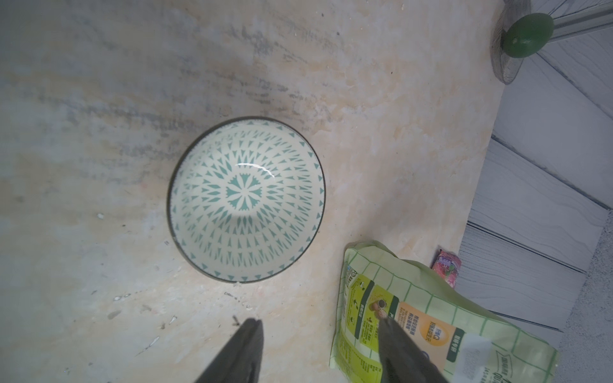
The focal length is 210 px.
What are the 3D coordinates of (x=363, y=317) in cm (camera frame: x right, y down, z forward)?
(6.2, 13.1, 26.1)

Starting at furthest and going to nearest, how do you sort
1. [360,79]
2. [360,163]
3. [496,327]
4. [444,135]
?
[444,135] > [360,163] > [360,79] > [496,327]

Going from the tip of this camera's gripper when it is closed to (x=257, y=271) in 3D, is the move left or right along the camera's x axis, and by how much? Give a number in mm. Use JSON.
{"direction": "left", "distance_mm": 45}

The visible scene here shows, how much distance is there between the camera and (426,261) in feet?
1.484

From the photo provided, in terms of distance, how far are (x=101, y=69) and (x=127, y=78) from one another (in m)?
0.013

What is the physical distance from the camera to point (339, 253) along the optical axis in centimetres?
30.0

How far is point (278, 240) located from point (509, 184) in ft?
1.956

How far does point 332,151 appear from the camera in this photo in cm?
25.5

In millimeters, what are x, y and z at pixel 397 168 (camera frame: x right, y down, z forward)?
(131, -47, 331)

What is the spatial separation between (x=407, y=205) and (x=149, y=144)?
1.161 feet

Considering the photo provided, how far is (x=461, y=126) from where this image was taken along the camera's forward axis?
0.408m

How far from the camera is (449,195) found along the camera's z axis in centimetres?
44.4

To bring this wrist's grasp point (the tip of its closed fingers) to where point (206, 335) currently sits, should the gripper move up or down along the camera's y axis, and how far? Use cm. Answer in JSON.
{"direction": "down", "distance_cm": 7.7}

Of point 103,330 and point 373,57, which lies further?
point 373,57

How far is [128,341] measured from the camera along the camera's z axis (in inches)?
7.11

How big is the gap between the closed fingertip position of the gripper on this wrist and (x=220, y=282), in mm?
153

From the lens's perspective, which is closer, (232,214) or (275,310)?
(232,214)

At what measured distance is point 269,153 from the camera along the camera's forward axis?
0.189 metres

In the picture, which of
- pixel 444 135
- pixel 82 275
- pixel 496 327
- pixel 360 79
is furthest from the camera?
pixel 444 135

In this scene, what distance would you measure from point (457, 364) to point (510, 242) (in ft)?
1.539

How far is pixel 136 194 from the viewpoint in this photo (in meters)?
0.162

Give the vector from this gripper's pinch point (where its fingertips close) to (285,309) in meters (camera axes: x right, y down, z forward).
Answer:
(-0.034, 0.077, 0.175)

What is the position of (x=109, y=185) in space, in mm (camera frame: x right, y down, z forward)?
(-145, -11, 152)

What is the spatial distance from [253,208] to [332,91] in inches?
5.77

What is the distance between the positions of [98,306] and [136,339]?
4.3 cm

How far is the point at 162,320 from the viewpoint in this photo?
0.192m

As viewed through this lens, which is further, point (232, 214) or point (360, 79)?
point (360, 79)
